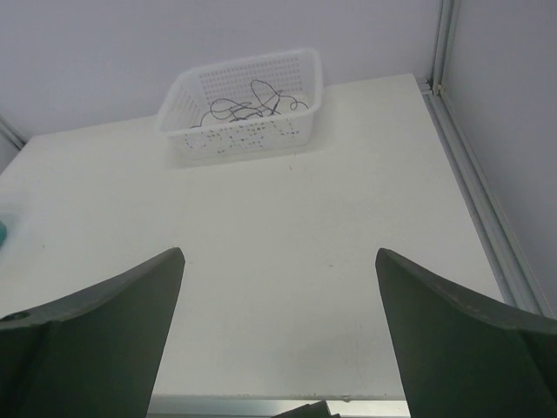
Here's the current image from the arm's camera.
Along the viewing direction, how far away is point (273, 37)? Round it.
around 78 cm
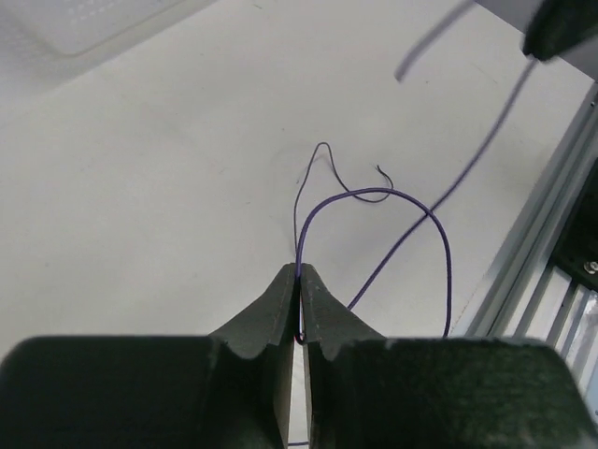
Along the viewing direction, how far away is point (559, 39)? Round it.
around 13 cm
